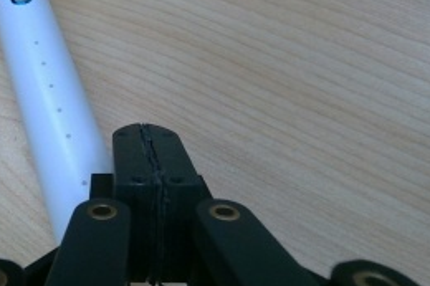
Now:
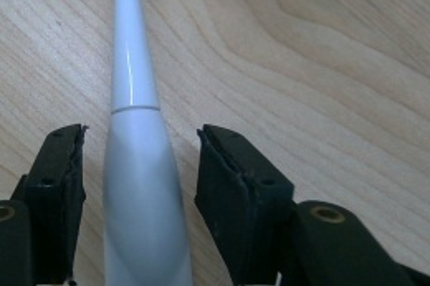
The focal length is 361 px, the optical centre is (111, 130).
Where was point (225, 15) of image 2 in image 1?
out of view
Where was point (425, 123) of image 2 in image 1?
out of view
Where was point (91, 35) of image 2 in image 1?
out of view
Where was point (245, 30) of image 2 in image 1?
out of view
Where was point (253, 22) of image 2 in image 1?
out of view
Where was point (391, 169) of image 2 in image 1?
out of view
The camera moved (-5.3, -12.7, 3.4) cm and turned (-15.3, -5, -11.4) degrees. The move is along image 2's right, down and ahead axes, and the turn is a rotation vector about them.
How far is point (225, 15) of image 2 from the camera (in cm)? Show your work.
In image 1: out of view, so can't triangulate
Estimated depth ≈ 13.0 cm
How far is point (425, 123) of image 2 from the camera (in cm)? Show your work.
In image 1: out of view, so can't triangulate
Estimated depth ≈ 11.8 cm
